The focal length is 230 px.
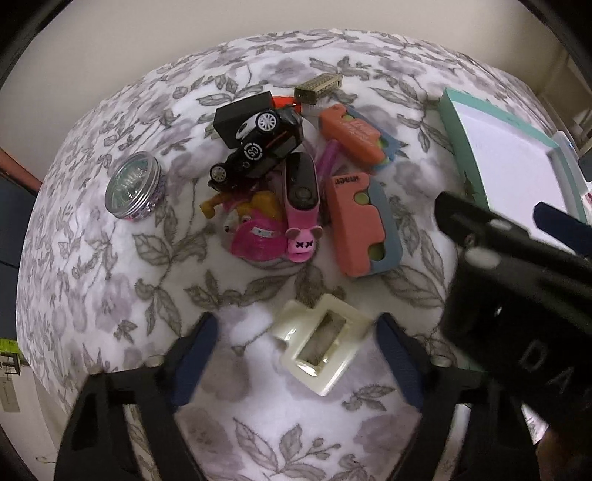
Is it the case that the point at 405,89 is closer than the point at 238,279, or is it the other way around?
the point at 238,279

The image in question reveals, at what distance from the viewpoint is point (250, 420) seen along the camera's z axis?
13.2 cm

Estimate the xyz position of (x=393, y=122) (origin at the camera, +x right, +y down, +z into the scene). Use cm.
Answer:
(9.5, -12.7, 17.9)

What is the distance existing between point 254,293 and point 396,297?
9.8 centimetres

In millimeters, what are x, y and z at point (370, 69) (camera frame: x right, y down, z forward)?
(94, -232, 204)

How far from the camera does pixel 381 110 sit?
0.602 ft

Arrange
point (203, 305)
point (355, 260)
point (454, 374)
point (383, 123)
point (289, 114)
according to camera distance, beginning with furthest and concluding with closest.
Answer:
point (383, 123), point (203, 305), point (355, 260), point (289, 114), point (454, 374)

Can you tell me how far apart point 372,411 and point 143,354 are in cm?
19.0

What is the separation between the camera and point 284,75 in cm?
21.6

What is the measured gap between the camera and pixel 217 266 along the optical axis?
0.164 meters

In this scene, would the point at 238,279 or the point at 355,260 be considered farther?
the point at 238,279

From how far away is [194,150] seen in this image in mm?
200

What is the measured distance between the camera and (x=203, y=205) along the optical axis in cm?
14.4

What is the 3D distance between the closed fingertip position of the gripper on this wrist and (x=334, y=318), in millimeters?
30

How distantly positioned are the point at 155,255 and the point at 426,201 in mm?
233

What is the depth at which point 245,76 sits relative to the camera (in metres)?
0.225

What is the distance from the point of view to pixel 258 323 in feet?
0.493

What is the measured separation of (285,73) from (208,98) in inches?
4.04

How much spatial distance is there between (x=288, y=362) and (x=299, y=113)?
20.6 centimetres

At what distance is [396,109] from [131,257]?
0.997 ft

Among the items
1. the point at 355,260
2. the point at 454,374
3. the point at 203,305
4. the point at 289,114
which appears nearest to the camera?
the point at 454,374

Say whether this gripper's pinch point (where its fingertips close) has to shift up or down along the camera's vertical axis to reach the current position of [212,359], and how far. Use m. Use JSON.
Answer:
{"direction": "down", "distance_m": 0.043}

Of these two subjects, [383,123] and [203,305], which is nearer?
[203,305]

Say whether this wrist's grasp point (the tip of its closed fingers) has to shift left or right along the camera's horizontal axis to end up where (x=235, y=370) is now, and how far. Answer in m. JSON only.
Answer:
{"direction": "left", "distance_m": 0.042}

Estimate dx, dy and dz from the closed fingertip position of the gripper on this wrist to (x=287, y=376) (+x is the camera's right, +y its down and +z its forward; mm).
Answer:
(-5, 48, 8)

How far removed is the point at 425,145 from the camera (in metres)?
0.169

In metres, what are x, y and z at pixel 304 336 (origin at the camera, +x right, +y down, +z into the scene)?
(0.005, 0.046, 0.122)
